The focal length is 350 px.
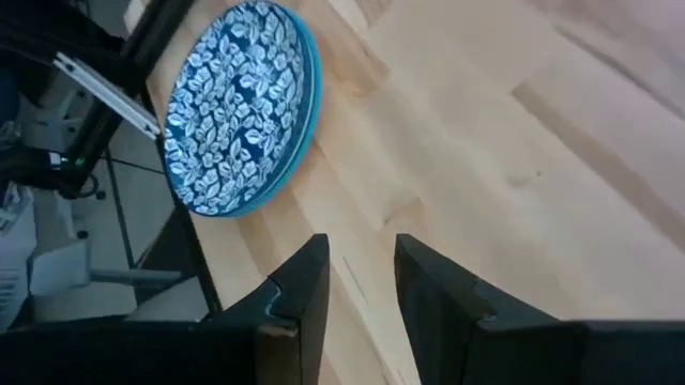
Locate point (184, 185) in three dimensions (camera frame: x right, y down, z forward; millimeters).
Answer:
(-164, -5, 364)

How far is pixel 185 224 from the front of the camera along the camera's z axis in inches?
16.08

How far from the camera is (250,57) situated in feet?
1.111

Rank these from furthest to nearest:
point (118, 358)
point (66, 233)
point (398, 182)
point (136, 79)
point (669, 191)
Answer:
point (66, 233), point (136, 79), point (398, 182), point (669, 191), point (118, 358)

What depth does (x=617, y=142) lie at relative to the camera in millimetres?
183

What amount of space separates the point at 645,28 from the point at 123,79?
1.938 ft

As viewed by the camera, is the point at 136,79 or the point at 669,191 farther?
the point at 136,79

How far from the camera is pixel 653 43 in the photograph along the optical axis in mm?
180

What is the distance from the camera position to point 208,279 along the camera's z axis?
368 millimetres

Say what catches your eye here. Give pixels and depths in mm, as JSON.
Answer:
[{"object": "patterned plates", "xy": [241, 107], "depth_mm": 338}]

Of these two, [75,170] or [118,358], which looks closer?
[118,358]

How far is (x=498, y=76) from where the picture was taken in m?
0.224

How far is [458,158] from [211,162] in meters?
0.242

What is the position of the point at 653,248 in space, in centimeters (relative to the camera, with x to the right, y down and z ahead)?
(15.3, 2.9, 16.9)

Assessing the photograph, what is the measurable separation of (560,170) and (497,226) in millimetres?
47

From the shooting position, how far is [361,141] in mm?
280

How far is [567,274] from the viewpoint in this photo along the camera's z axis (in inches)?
7.40

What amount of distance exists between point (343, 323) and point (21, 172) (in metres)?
0.594
